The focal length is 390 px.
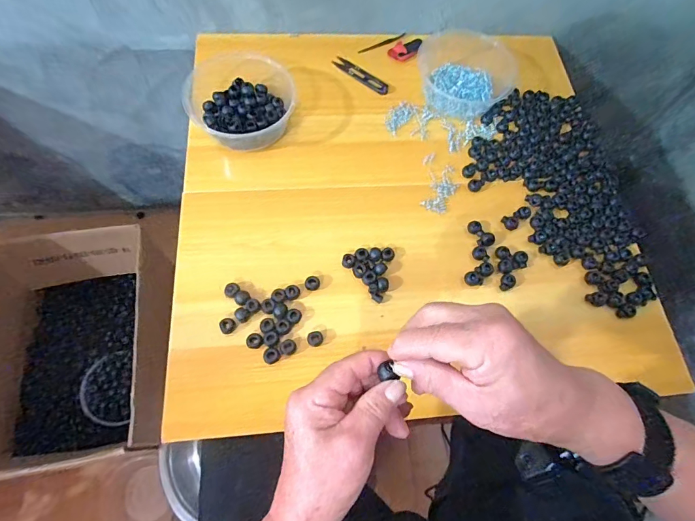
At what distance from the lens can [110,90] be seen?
28.46 inches

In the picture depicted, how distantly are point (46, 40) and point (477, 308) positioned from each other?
76.9cm

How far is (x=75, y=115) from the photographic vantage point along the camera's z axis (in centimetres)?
76.8

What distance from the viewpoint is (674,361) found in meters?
0.454

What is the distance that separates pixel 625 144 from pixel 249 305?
89.3cm

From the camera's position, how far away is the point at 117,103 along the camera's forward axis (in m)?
0.752

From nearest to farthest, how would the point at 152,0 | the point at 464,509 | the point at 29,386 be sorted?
the point at 464,509 < the point at 152,0 < the point at 29,386

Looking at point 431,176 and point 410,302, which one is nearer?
point 410,302

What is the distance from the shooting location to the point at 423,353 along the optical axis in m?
0.253

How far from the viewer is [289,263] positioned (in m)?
0.482

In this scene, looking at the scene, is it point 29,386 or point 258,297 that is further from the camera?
point 29,386

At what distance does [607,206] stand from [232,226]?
49.5 cm

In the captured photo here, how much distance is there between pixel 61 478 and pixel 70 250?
0.503 meters

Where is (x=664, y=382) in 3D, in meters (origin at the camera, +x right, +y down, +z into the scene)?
(0.368, 0.142, 0.449)

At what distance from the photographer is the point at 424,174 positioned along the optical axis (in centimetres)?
53.6

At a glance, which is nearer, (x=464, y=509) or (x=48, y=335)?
(x=464, y=509)

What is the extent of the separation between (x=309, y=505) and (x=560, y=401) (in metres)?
0.170

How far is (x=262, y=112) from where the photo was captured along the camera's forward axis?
53.6 centimetres

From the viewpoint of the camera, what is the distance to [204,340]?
1.431 feet

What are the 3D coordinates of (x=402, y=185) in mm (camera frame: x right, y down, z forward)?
(74, -101, 527)

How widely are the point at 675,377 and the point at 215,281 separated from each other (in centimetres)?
55.1

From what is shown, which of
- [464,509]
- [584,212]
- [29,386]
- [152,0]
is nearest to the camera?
[464,509]

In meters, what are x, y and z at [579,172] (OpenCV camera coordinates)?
(0.321, -0.121, 0.542)
